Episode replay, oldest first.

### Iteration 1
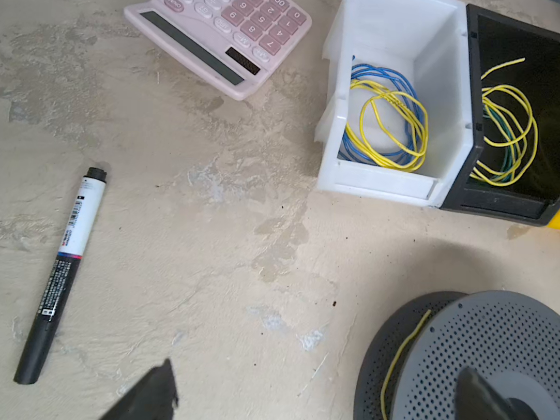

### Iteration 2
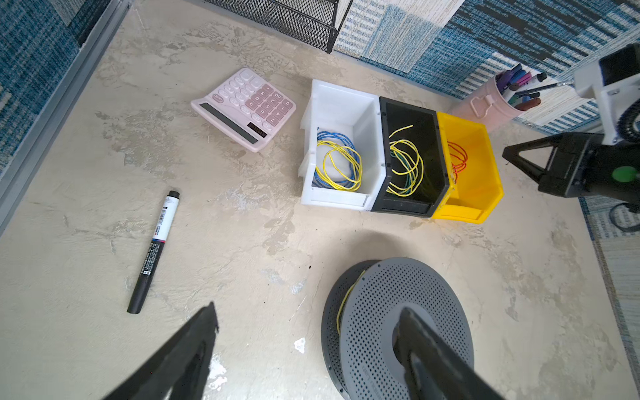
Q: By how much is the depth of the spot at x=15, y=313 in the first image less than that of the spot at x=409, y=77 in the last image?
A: 30.2cm
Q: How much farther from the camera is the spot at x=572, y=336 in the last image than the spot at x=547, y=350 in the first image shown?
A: 18.9cm
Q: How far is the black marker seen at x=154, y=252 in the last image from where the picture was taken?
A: roughly 28.6cm
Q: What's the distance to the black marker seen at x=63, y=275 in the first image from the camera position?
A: roughly 27.2cm
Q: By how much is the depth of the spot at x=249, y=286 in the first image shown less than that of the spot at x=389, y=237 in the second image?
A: 10.0cm
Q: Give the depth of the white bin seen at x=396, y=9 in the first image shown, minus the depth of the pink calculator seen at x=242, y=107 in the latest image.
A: -5.8cm
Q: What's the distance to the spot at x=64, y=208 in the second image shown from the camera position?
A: roughly 28.6cm
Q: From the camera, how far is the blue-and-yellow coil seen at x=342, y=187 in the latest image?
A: roughly 36.5cm
